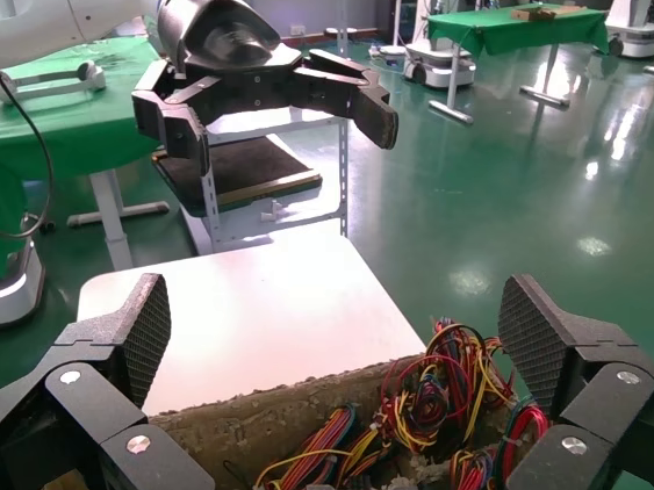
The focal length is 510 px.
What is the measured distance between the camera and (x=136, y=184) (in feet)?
9.845

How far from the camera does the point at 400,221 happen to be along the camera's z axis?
244.5cm

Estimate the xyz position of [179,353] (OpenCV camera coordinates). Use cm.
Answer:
(-24.6, 18.1, 82.7)

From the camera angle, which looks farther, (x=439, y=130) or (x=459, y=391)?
(x=439, y=130)

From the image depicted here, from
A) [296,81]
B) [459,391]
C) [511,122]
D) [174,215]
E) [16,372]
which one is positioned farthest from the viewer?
[511,122]

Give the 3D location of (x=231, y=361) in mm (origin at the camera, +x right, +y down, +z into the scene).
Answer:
(-154, 188, 804)

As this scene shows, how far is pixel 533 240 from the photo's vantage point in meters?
2.291

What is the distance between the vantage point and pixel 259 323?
2.920ft

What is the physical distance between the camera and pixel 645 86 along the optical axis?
4102mm

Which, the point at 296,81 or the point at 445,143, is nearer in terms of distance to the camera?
the point at 296,81

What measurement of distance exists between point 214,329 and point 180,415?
480 mm

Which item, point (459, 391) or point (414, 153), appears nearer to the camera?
point (459, 391)

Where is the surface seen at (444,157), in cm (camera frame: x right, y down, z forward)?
(68.9, -51.8, 305.5)

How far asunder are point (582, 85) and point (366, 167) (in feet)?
7.703

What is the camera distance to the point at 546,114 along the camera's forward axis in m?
3.622

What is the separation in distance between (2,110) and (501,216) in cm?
207.4

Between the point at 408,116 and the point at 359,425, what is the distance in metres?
3.435

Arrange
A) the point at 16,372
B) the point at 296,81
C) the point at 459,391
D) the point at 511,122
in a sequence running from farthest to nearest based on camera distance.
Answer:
the point at 511,122 → the point at 16,372 → the point at 459,391 → the point at 296,81

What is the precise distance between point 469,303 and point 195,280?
1.248m

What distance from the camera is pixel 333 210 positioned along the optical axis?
1806 mm

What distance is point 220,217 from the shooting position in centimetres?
177.4

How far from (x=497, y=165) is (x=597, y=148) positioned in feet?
2.246

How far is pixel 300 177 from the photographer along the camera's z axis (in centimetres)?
183.3
